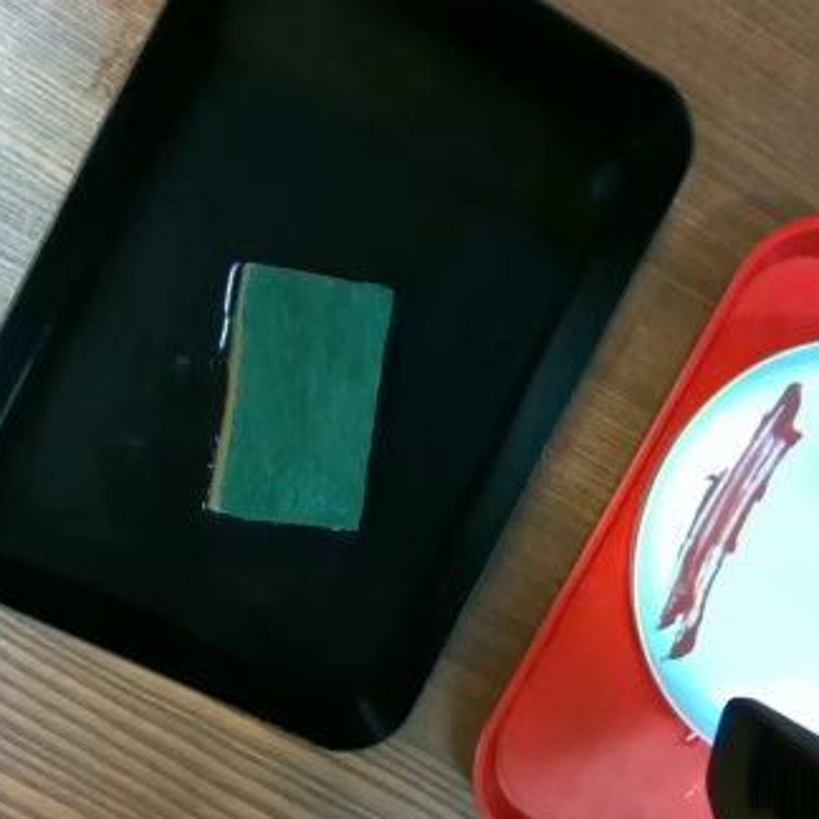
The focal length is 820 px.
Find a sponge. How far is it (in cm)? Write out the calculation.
Position in the image: (309, 319)
Edges: (279, 521), (314, 276)
Apparent size = √((314 − 279)² + (521 − 276)²) = 247 px
Actual size ≈ 8.7 cm
Distance = focal length × actual size / apparent size = 820 × 8.7 / 247 = 28.9 cm
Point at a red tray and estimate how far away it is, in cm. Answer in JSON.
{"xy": [590, 759], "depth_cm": 35.1}
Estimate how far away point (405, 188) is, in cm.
31.8
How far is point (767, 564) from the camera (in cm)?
35.2
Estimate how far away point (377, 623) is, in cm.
33.1
